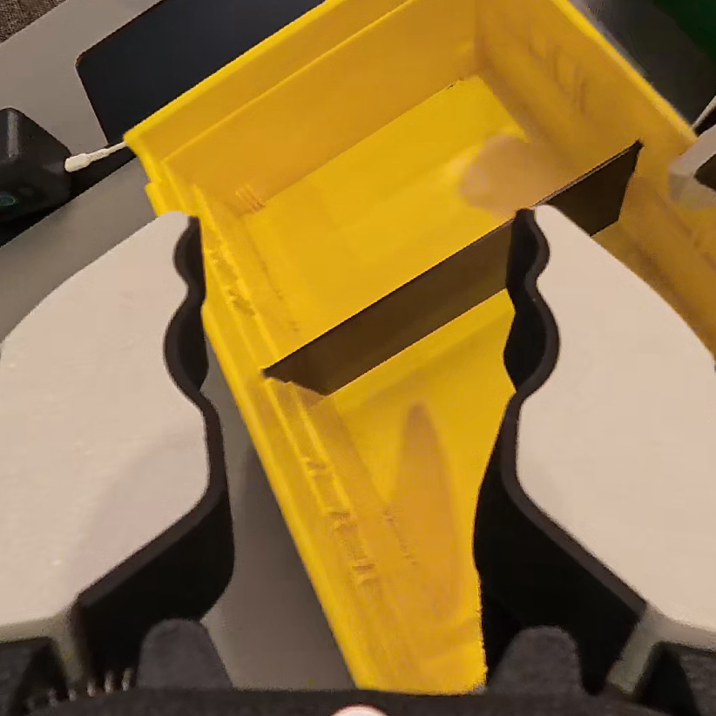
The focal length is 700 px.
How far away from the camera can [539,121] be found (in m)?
0.384

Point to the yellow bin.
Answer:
(437, 149)

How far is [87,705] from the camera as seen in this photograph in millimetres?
56

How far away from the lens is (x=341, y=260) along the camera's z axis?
40.6cm

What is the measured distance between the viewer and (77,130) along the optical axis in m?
0.493

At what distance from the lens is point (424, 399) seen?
0.376 metres

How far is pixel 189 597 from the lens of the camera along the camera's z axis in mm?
77

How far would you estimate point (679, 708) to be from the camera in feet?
0.205
